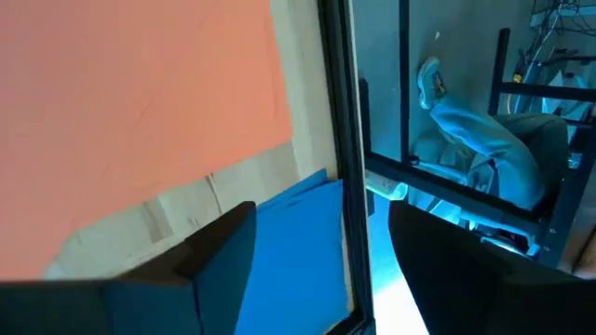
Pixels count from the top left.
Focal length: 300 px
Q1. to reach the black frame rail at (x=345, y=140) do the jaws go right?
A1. Yes

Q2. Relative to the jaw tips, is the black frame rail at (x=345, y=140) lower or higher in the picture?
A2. Higher

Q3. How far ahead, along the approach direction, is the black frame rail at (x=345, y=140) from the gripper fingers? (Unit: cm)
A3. 22.6

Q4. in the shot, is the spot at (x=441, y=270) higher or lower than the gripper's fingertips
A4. Lower

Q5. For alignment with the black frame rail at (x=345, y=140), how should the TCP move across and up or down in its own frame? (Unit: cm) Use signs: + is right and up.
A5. [4.1, -3.2]

